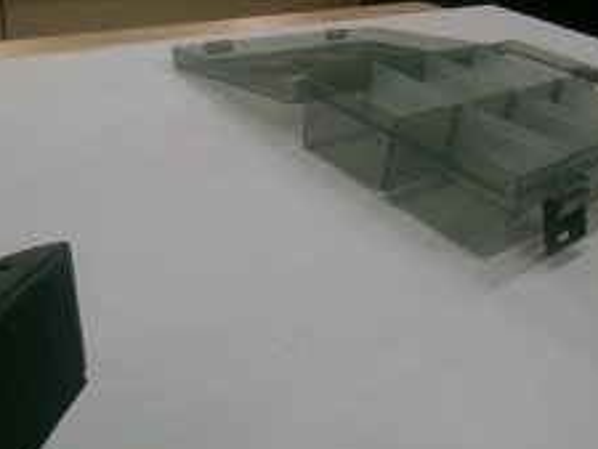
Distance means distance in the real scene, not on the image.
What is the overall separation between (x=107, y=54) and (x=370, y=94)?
20.1 centimetres

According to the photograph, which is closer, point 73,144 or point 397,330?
point 397,330

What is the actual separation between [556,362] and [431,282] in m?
0.055

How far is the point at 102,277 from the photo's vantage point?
21.1 centimetres

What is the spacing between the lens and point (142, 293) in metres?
0.206

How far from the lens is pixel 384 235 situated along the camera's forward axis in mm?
256

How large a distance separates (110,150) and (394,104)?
152 millimetres

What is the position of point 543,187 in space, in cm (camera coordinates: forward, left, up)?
(23.7, -10.1, 1.5)

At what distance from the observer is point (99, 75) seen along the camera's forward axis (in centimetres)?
37.8

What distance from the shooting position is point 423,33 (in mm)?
559

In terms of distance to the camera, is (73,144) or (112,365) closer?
(112,365)

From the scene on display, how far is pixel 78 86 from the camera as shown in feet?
1.182

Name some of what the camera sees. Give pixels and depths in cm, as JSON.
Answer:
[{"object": "box", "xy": [495, 134], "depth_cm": 27.6}]

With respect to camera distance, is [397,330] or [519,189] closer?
[397,330]

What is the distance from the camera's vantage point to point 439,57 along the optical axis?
1.183 ft

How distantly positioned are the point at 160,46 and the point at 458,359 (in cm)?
34.5

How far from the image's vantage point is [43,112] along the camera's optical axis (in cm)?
32.4

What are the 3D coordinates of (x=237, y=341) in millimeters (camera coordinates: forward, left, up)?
(192, 20, -39)
